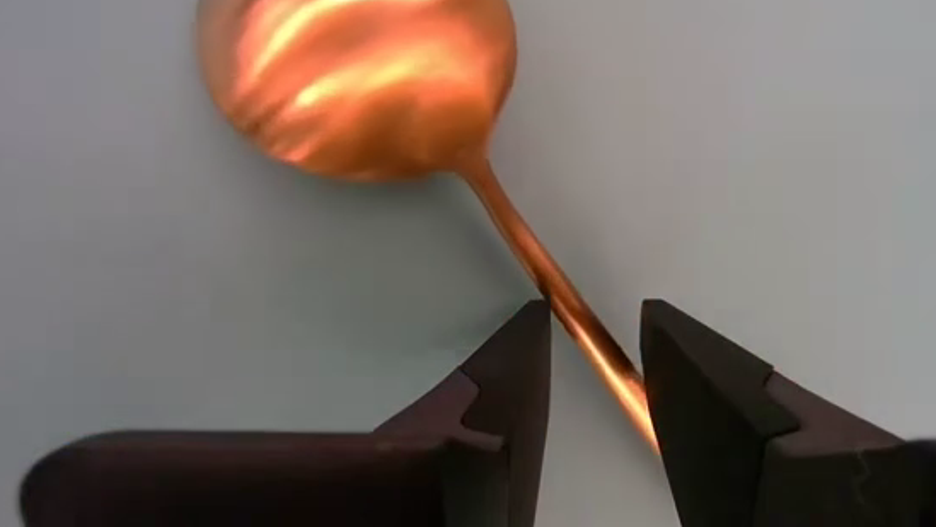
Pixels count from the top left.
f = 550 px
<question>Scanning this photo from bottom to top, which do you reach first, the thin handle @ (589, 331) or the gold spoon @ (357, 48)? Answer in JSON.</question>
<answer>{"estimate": "the thin handle"}</answer>
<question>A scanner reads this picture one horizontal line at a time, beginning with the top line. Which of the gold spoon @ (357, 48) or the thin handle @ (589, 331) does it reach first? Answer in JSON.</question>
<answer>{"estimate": "the gold spoon"}</answer>
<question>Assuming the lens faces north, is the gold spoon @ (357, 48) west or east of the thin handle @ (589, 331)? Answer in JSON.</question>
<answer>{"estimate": "west"}</answer>
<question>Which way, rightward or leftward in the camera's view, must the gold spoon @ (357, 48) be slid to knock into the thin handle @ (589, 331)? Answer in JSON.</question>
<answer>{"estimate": "rightward"}</answer>
